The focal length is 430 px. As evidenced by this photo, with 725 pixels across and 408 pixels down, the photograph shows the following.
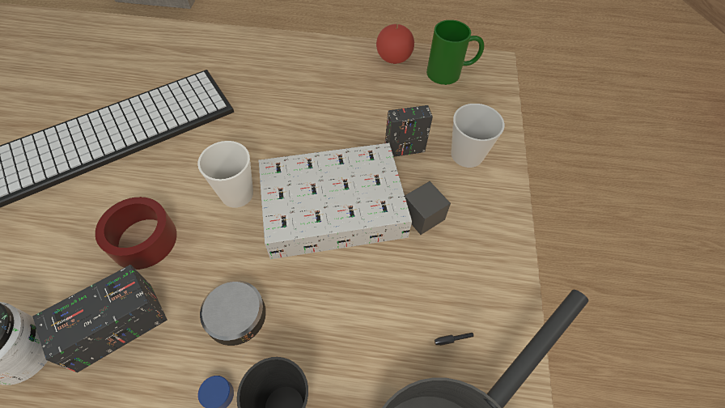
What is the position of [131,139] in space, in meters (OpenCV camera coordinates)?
(-0.412, -0.115, 0.776)

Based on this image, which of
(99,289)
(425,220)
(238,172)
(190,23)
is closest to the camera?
(99,289)

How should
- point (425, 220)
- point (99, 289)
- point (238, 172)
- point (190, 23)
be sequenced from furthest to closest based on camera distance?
point (190, 23) → point (238, 172) → point (425, 220) → point (99, 289)

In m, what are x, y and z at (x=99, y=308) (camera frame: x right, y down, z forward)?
(-0.334, 0.133, 0.552)

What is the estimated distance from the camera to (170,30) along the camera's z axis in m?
0.973

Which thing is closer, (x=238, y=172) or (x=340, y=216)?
(x=340, y=216)

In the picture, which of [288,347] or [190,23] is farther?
[190,23]

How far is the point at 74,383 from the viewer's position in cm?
57.1

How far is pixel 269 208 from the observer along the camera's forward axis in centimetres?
66.2

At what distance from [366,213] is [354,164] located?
0.312 feet

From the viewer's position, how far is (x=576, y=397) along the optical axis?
1322 mm

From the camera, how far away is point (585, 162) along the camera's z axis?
182.3 centimetres

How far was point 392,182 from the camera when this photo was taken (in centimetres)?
69.3

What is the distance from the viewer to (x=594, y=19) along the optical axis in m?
2.366

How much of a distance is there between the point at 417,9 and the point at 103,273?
7.213 ft

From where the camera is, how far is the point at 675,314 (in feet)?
4.828

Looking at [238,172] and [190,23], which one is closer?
[238,172]

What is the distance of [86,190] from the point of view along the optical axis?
735 mm

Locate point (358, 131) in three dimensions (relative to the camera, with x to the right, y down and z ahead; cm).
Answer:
(-0.7, -13.7, 82.1)

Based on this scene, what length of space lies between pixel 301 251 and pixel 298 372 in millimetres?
210

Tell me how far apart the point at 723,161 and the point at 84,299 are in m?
2.302

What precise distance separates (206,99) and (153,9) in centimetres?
190.7

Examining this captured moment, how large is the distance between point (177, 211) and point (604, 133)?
6.051ft
